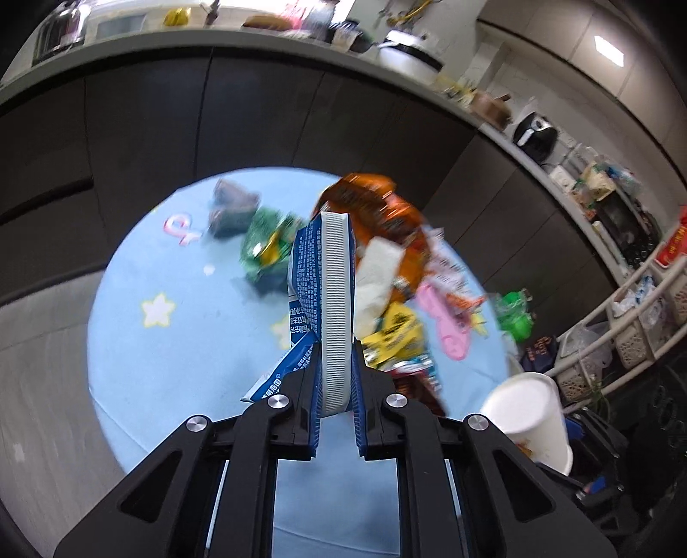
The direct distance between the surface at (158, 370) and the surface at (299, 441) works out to 0.193 meters.
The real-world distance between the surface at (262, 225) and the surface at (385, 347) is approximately 0.184 meters.
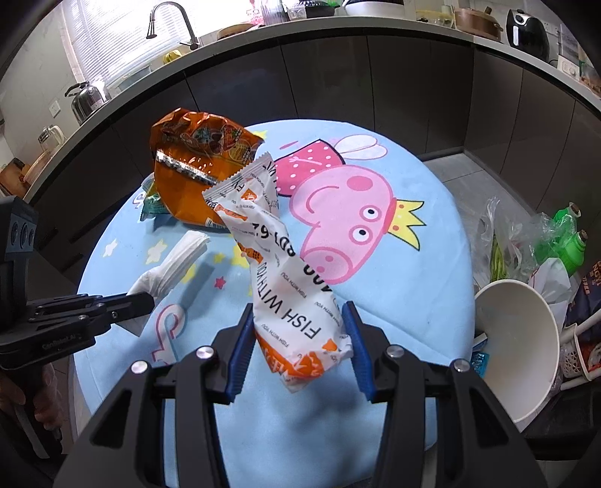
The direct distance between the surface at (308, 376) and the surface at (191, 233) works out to 0.162 meters.
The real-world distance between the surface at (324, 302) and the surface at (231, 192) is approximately 0.095 meters.
